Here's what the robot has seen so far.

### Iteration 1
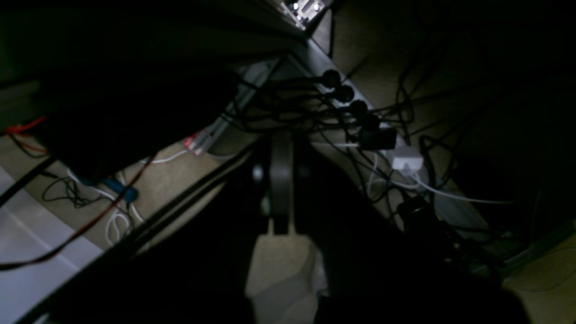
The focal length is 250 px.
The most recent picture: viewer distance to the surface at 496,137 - 25.8 inches

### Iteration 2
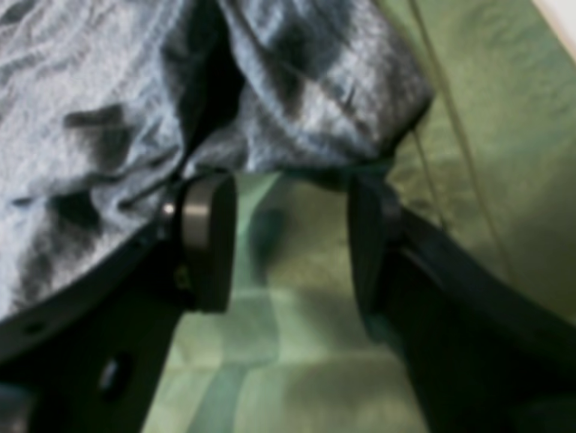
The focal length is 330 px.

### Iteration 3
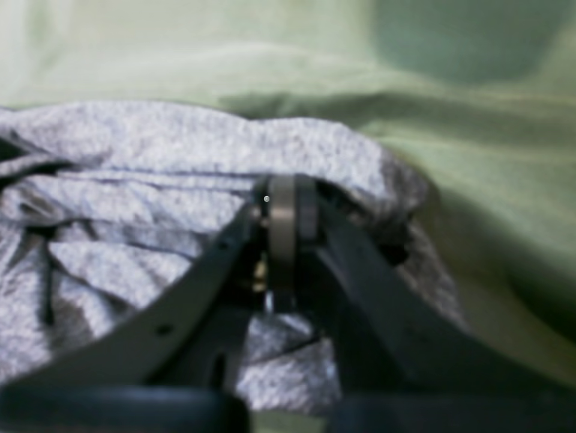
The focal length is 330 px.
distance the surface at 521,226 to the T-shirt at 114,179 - 6.9 inches
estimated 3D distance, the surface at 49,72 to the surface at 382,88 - 8.6 inches

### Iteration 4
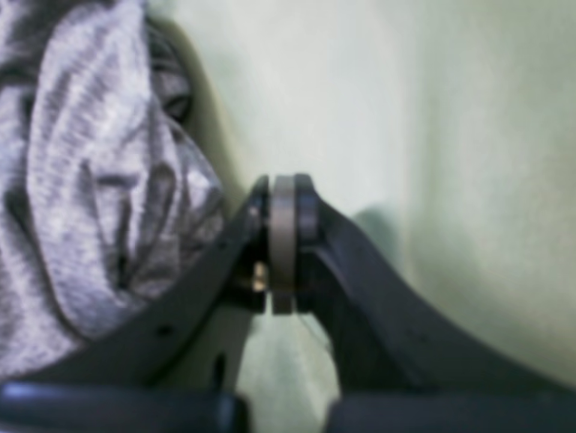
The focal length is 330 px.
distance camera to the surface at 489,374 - 1.9 inches

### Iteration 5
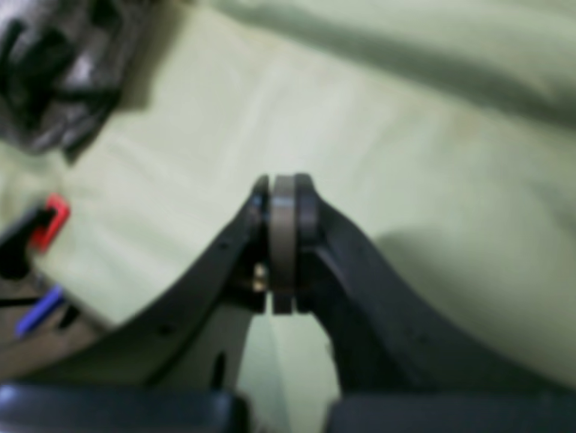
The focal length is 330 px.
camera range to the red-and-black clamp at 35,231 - 8.9 inches
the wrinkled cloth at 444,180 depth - 6.3 inches
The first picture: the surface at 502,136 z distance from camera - 25.7 inches
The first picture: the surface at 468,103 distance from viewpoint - 25.4 inches
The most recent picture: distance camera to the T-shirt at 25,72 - 8.4 inches
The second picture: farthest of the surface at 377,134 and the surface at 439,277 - The surface at 377,134
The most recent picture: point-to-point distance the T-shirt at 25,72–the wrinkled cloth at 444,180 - 10.4 inches
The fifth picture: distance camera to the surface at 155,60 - 8.7 inches
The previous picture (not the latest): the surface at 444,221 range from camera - 5.4 inches
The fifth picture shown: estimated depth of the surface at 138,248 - 7.8 inches
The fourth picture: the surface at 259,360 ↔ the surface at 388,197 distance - 3.8 inches
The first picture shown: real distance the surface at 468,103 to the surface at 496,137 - 4.9 inches
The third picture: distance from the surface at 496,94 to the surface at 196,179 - 5.3 inches
